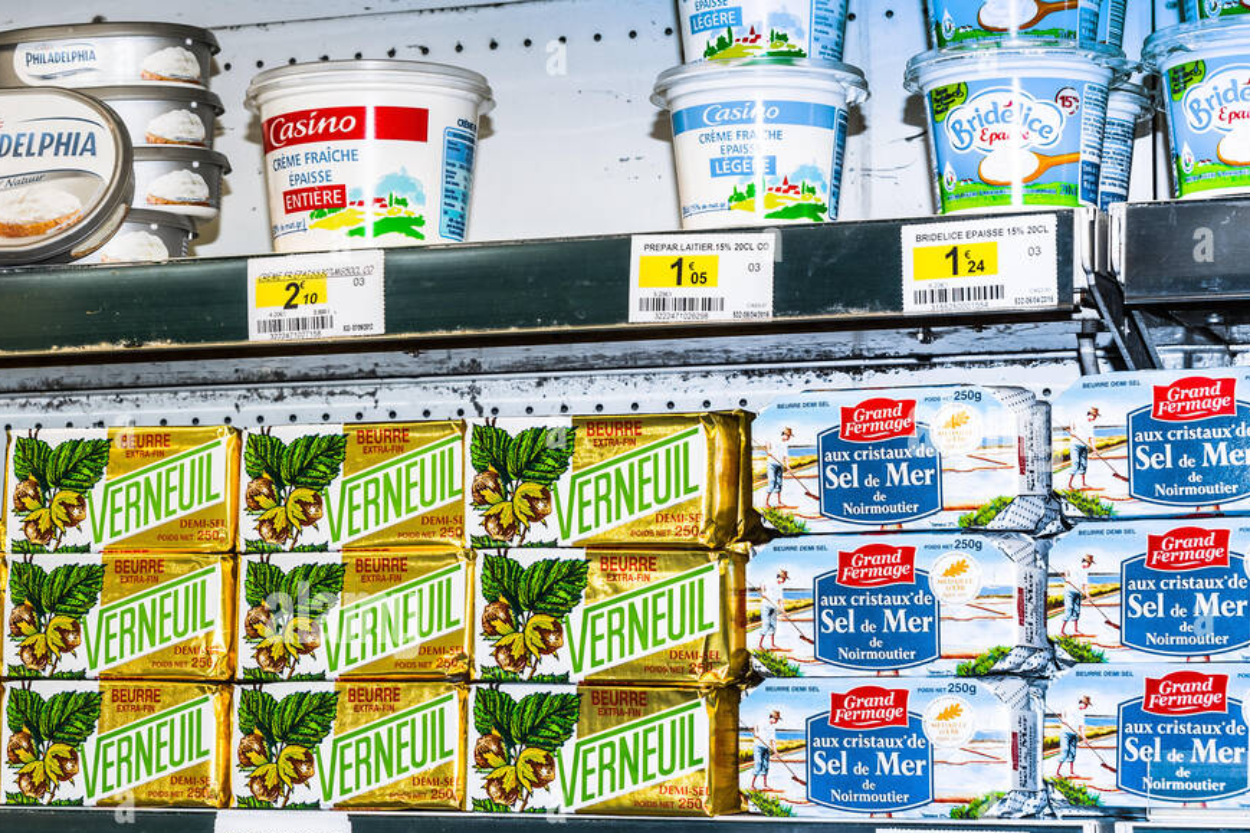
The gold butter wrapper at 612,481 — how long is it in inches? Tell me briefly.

Best guess, 5.0 in.

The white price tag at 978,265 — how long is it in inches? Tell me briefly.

Best guess, 2.5 in.

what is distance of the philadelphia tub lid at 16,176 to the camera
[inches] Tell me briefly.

It's roughly 47.0 in from the lens.

